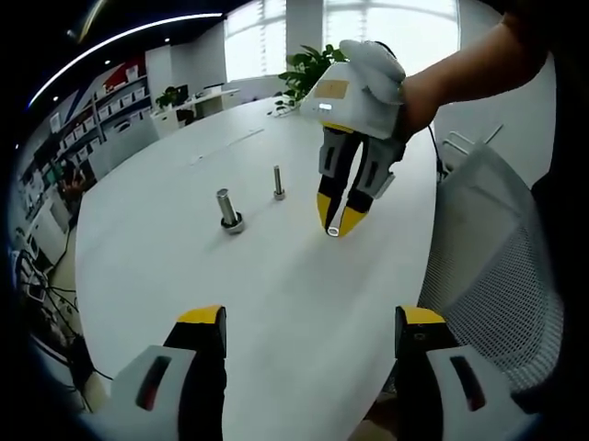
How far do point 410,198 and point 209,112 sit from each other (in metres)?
2.84

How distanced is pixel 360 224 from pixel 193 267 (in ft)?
0.81

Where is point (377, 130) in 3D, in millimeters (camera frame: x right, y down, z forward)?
(54, -70, 123)

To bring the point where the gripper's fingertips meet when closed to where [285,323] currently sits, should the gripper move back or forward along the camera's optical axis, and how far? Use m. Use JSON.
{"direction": "forward", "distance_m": 0.068}

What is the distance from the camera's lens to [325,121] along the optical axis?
0.13 m

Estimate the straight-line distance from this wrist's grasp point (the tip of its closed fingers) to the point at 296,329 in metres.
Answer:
0.08

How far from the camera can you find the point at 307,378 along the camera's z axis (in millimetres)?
142

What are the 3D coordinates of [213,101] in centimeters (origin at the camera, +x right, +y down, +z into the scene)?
(-126.6, -174.6, 212.4)

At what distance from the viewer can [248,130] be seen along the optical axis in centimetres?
61.8

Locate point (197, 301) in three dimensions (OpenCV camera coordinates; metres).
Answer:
(-0.127, 0.091, 0.195)

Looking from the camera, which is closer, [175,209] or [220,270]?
[220,270]

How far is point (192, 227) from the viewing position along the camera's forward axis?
283 mm

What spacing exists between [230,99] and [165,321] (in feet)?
10.12

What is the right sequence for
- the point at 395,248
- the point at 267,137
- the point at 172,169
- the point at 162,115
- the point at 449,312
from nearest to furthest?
1. the point at 449,312
2. the point at 395,248
3. the point at 172,169
4. the point at 267,137
5. the point at 162,115

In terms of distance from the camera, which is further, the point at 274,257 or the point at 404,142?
the point at 274,257

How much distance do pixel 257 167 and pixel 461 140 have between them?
1907mm

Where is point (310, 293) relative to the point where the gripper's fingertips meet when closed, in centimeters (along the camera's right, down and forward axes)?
(0.4, 1.8, 9.4)

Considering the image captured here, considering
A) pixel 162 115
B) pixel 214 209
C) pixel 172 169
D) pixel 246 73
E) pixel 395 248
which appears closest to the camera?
pixel 395 248

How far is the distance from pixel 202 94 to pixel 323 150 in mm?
3041

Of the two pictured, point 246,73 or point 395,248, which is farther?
point 246,73

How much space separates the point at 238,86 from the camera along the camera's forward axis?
277.3 centimetres

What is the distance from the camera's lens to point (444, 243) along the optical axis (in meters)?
0.25

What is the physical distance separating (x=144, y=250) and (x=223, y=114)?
93.5cm

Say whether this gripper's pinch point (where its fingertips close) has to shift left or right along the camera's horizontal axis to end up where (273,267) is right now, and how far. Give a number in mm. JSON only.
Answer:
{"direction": "left", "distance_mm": 40}

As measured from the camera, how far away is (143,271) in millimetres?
216

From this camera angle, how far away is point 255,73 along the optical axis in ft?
8.72

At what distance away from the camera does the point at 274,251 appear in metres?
0.25
